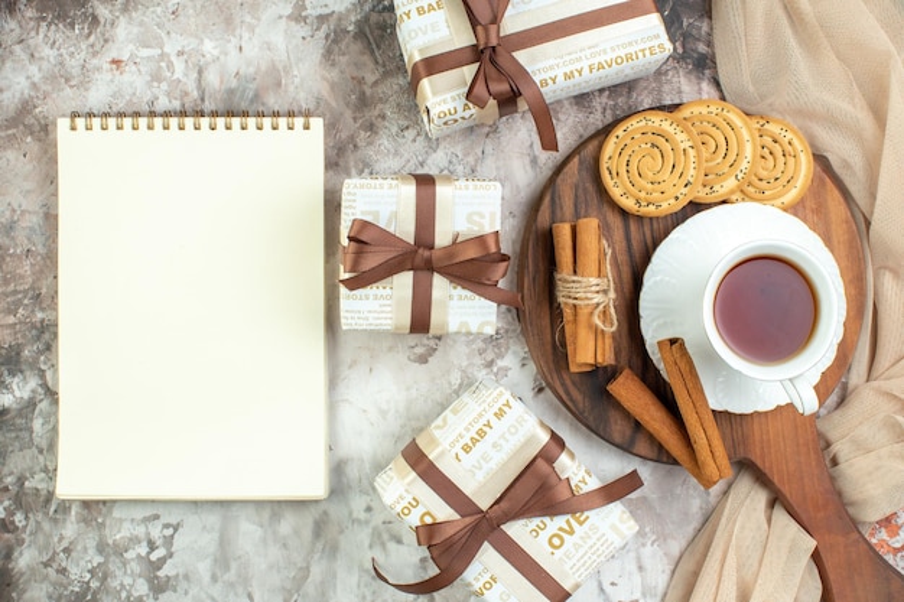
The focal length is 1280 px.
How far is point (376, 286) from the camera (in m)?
0.843
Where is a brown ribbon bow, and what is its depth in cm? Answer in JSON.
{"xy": [506, 508], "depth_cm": 84.2}
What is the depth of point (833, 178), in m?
0.884
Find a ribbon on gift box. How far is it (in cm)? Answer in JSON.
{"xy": [425, 259], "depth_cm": 83.3}
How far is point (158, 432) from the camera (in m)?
0.889
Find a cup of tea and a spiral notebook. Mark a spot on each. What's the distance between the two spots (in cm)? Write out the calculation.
Cup of tea: pixel (773, 315), depth ~ 79.6 cm
Spiral notebook: pixel (192, 308), depth ~ 88.7 cm
Offset in the image plane ~ 37.9 cm
Depth offset = 88.7 - 79.6 = 9.1 cm
Straight-line distance = sqrt(offset in the image plane**2 + depth offset**2) = sqrt(37.9**2 + 9.1**2) = 39.0 cm
